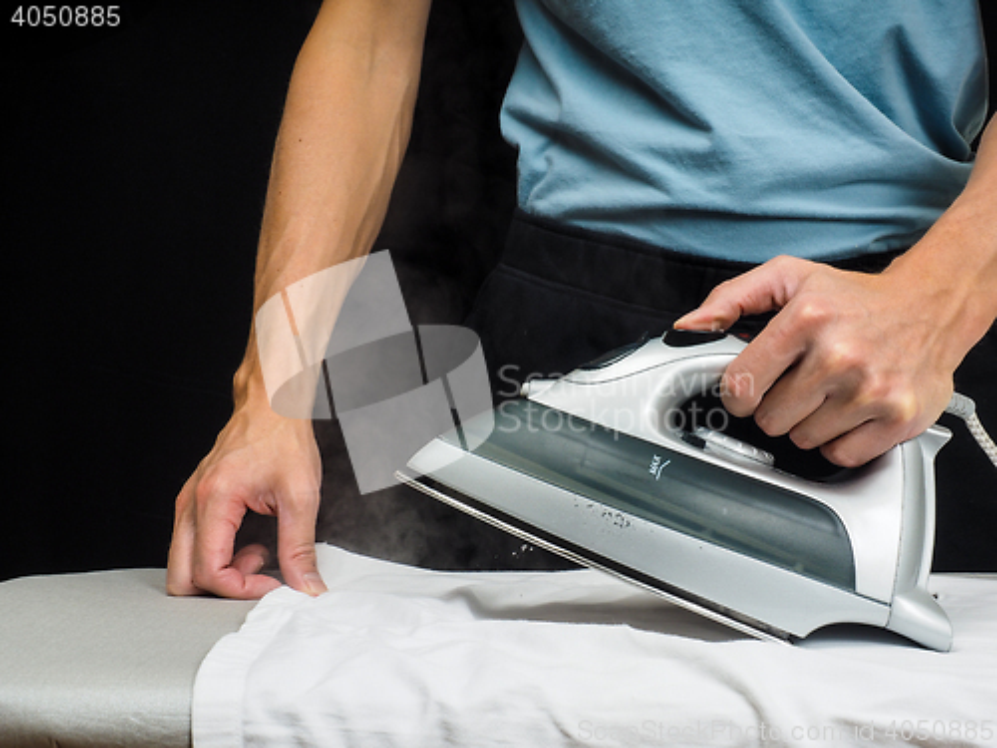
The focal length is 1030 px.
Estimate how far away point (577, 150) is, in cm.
68.1
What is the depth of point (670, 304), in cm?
66.8
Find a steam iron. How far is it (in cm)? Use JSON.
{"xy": [698, 499], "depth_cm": 54.4}
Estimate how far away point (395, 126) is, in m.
0.80
